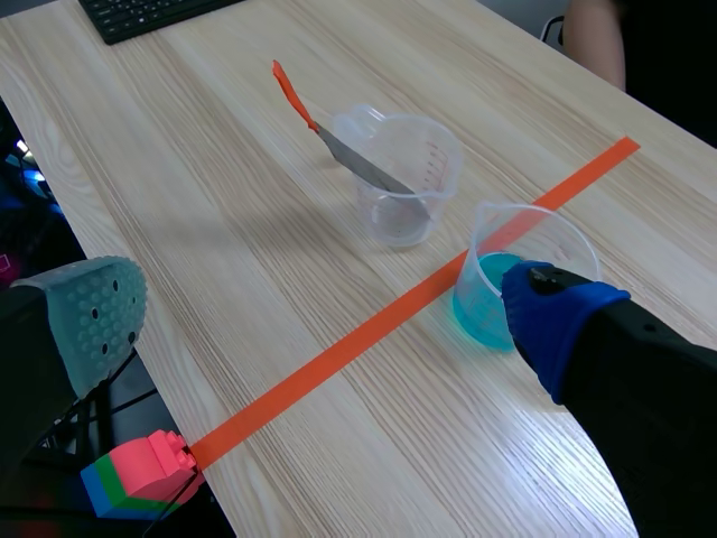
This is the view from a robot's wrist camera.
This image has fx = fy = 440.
- extra camera distance the point at column 195, row 247 compared to the point at column 562, row 280: 12.6 inches
